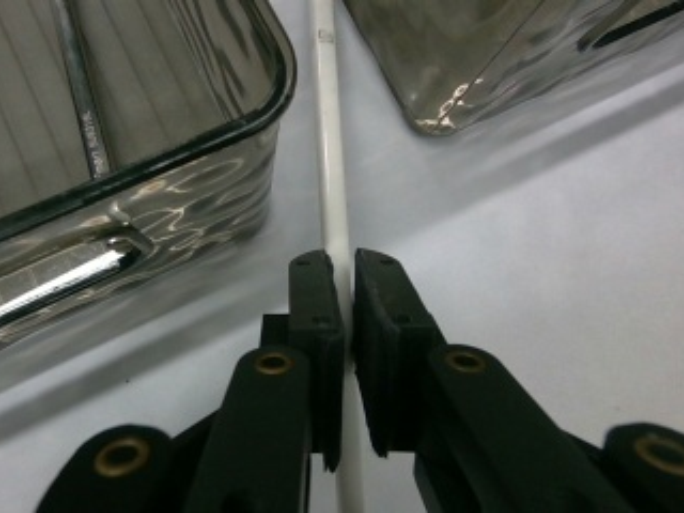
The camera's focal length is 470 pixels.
Report the depth value at pixel (345, 60). Report lengths in cm.
15.4 cm.
Report the depth value at pixel (434, 210). Report lengths in cm.
15.1 cm.
Report the depth value at pixel (631, 67). Report lengths in cm.
16.9 cm.
Report the depth value at pixel (550, 174). Report lengths in cm.
15.8 cm.
Report the depth value at pixel (257, 52). Report lengths in cm.
7.4 cm.
